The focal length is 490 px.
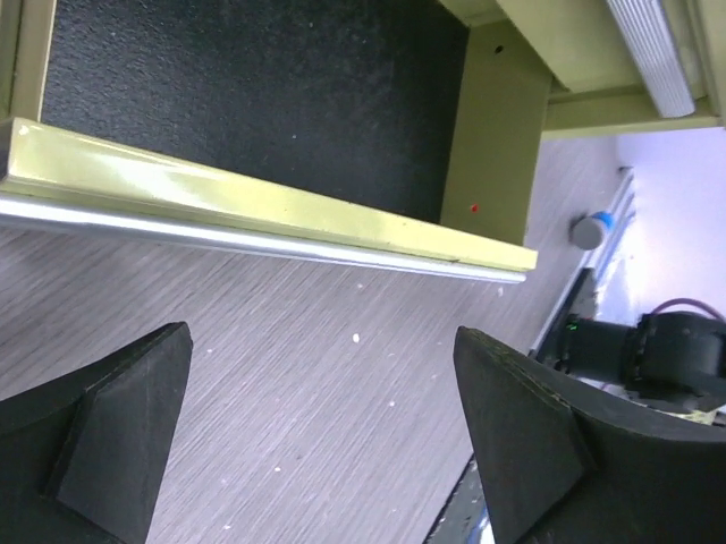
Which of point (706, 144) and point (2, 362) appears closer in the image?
point (2, 362)

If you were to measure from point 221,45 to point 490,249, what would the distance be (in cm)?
13.9

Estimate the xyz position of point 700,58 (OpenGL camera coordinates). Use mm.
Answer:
(119, 76, -180)

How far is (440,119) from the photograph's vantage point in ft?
0.928

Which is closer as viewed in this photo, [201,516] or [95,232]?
[95,232]

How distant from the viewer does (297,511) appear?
255mm

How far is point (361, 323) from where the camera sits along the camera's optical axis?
0.279 metres

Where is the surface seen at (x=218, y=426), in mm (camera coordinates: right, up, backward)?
(-63, -68, -210)

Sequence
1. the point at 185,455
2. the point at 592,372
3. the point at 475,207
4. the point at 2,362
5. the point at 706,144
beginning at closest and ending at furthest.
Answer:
the point at 2,362 < the point at 185,455 < the point at 475,207 < the point at 592,372 < the point at 706,144

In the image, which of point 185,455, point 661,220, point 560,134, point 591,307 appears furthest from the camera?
point 661,220

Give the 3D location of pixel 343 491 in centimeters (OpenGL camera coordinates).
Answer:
(-1.2, -12.8, -28.4)

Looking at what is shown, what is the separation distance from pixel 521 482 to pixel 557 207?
447 millimetres

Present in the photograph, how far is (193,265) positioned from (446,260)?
0.102 meters

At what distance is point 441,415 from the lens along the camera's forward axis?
36.6 centimetres

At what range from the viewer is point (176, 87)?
0.165m

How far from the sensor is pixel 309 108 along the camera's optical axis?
20.7 centimetres

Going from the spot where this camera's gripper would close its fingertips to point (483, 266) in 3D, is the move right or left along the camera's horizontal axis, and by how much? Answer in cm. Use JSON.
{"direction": "right", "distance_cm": 6.9}

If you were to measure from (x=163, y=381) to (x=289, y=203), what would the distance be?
0.184 feet

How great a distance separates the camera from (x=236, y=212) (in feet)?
0.373

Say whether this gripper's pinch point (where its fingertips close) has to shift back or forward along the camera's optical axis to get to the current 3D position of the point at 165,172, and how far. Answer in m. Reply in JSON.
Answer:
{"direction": "back", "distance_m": 0.050}

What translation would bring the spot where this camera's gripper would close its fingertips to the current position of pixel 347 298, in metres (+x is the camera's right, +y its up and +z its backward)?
(0.005, 0.004, -0.119)

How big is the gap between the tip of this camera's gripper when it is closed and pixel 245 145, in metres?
0.084

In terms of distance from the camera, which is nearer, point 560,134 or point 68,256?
point 68,256

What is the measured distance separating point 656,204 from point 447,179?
55.7 centimetres

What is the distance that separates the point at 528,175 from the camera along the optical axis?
26.4 cm

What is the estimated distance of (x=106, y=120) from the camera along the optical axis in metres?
0.149
